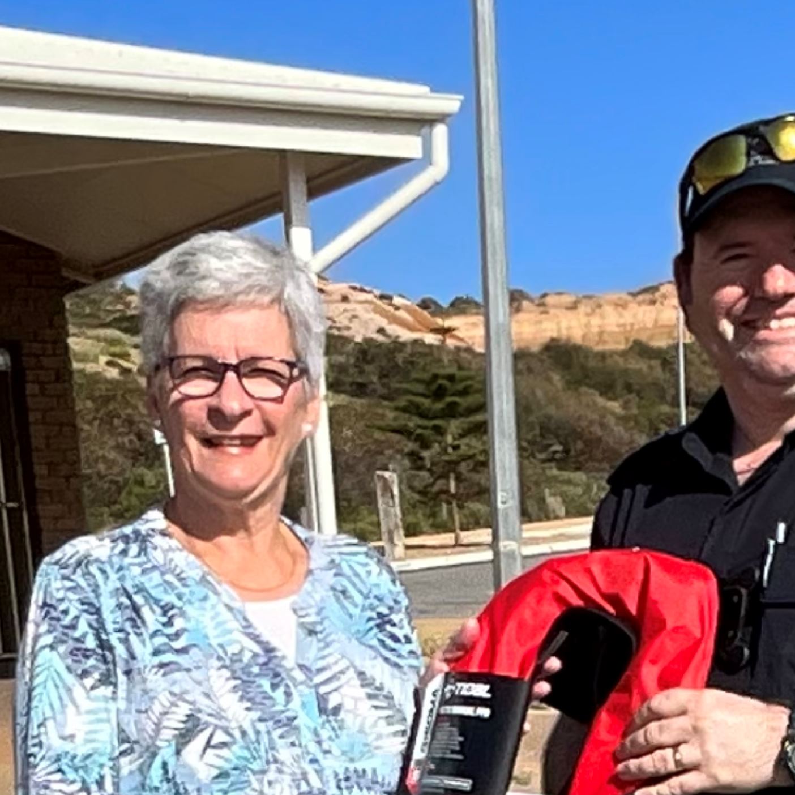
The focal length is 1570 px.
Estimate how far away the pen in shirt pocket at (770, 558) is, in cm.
213.3
